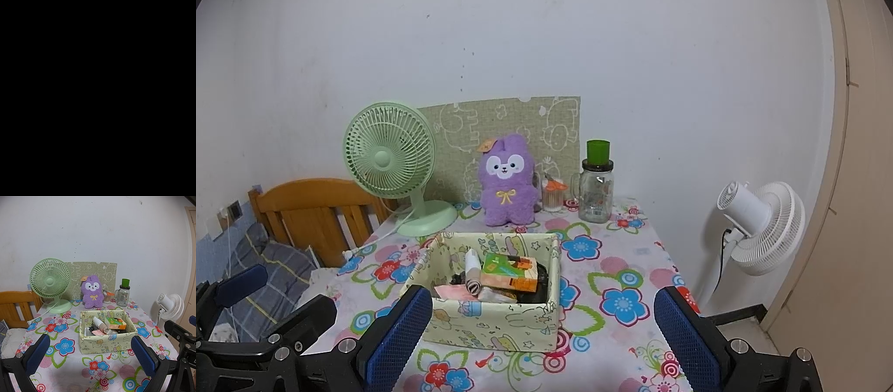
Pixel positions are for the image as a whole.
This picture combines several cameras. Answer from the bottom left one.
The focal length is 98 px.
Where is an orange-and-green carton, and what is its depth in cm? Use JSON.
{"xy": [115, 323], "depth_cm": 33.8}
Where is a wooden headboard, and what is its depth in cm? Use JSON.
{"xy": [6, 305], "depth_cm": 64.8}
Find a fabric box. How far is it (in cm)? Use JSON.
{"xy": [107, 344], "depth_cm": 30.0}
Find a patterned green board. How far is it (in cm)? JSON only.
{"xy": [92, 270], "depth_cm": 65.6}
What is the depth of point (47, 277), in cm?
42.1
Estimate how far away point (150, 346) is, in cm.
34.0
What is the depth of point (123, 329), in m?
0.350
